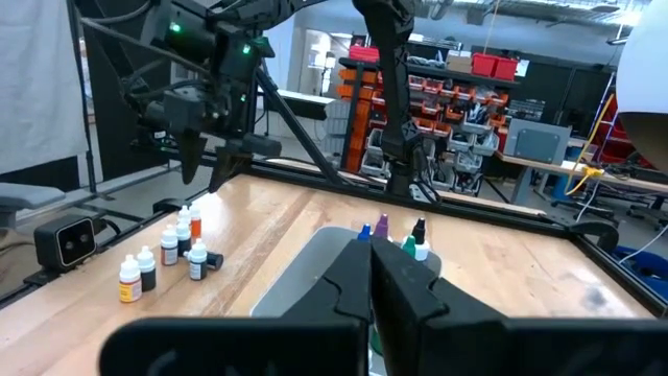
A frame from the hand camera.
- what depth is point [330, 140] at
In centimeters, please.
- That's 296.4 centimeters.
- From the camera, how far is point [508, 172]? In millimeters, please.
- That's 2413 millimeters.
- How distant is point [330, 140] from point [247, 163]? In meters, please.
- They're about 2.229 meters apart.
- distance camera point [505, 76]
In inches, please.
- The camera is 81.2 inches from point [505, 76].
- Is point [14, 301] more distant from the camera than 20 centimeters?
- yep
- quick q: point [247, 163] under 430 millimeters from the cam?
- nope
